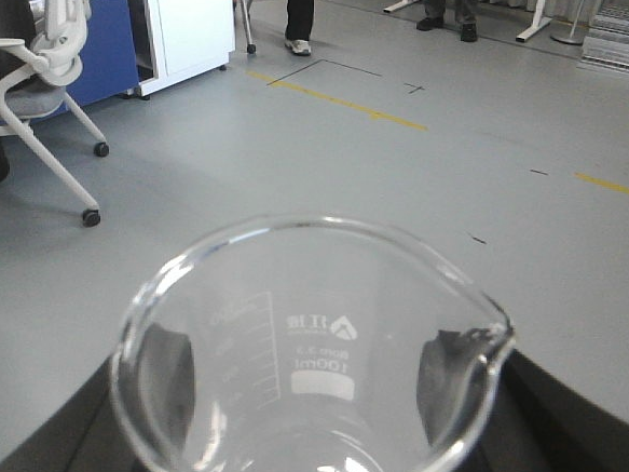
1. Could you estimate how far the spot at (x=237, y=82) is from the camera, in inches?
115.8 inches
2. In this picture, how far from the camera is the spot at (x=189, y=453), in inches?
4.6 inches
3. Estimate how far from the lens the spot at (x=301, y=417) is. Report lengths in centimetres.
12.7 centimetres
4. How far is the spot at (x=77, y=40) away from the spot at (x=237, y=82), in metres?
1.380 metres
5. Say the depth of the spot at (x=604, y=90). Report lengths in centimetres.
311.9 centimetres
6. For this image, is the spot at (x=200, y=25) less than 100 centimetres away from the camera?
no
